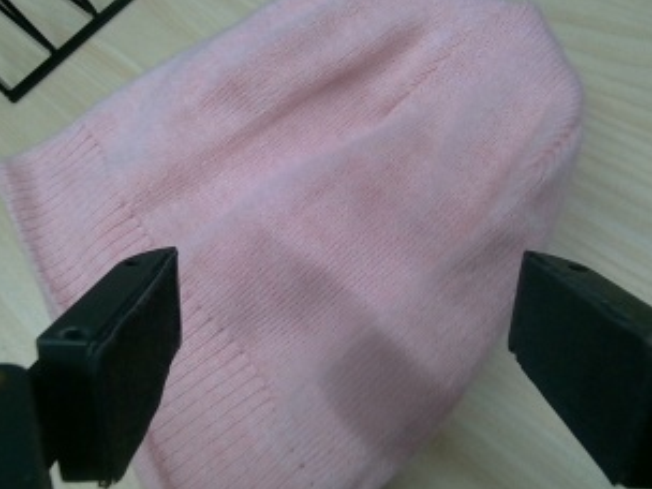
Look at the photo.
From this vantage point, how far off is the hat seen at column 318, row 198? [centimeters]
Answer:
I'd say 16.1 cm.
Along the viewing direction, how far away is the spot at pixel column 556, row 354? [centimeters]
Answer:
Depth: 8.6 cm.
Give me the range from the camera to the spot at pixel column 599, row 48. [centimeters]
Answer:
Looks like 20.3 cm.
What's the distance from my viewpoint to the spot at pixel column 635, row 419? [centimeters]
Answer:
It's roughly 6.9 cm from the lens.
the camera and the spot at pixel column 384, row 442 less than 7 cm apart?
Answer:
No.
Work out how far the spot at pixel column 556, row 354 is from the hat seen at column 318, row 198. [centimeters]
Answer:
Straight line: 9.4 cm.
